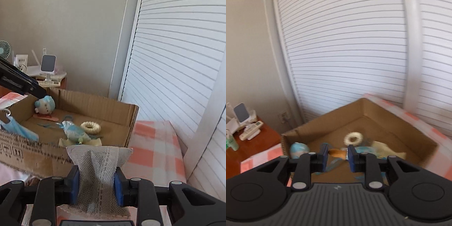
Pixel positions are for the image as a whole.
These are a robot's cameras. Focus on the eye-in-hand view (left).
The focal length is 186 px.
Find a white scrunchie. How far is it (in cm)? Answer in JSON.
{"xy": [91, 127], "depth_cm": 43.3}
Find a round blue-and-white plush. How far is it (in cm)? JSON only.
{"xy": [45, 106], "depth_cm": 44.5}
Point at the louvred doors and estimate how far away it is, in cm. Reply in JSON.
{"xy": [190, 56], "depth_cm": 46.1}
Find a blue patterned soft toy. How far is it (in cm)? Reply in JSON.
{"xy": [74, 133], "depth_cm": 35.9}
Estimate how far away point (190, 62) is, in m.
0.46
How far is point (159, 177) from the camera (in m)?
0.34
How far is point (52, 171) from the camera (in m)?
0.28
